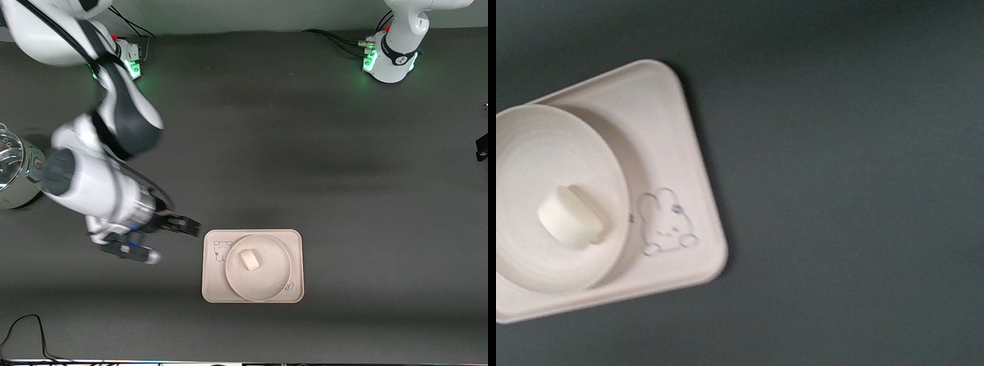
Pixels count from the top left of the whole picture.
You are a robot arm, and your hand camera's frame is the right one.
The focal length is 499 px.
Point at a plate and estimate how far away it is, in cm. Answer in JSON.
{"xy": [507, 212], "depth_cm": 53.8}
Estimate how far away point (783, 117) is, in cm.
44.2
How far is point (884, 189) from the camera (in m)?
0.432
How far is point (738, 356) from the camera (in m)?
0.502
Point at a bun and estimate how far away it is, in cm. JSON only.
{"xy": [571, 216], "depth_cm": 48.8}
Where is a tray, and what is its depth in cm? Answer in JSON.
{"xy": [686, 180], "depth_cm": 47.6}
